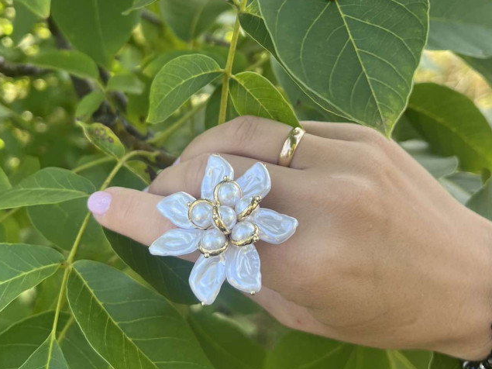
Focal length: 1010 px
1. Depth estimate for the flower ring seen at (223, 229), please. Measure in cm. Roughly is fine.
About 35 cm.
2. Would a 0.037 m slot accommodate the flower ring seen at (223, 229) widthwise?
Nope.
